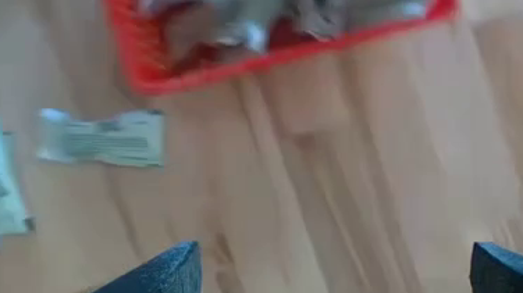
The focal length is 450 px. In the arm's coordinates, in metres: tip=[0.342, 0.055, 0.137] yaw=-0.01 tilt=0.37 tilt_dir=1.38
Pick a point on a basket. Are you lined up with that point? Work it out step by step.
Basket: at (264, 14)
Going straight down, the gripper lands at: (298, 216)
Gap right in the image ~ -0.019 m
Gap up in the image ~ 0.102 m
Image right, in the arm's axes = (cos(yaw), sin(yaw)) = (cos(-0.01), sin(-0.01)) = (1.000, -0.010)
Image up, in the arm's axes = (-sin(yaw), cos(yaw)) = (0.010, 1.000)
Move = gap right * image right + gap up * image up = -0.019 * (1.000, -0.010) + 0.102 * (0.010, 1.000) = (-0.018, 0.102) m
New position = tip + move = (0.342, 0.055) + (-0.018, 0.102) = (0.324, 0.157) m
Distance to move = sqrt((-0.018)**2 + 0.102**2) = 0.104 m
Lined up (within 0.02 m)? 0.104 >= 0.02, so no
